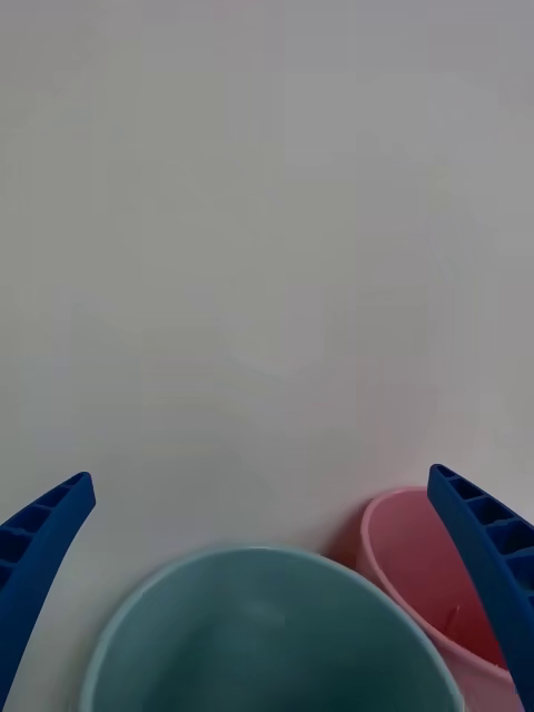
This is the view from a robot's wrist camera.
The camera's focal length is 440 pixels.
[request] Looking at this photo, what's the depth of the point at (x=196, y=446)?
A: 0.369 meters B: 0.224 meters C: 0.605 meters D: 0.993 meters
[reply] B
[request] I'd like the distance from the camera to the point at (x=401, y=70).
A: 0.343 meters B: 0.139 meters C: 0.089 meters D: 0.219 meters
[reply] D
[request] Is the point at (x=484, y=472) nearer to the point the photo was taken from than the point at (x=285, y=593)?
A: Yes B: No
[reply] B
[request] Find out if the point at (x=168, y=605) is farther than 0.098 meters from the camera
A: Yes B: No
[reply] A
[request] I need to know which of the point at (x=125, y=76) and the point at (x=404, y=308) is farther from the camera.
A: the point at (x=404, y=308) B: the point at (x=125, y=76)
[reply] A
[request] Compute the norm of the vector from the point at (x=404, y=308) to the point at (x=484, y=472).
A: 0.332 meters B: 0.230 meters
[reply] B
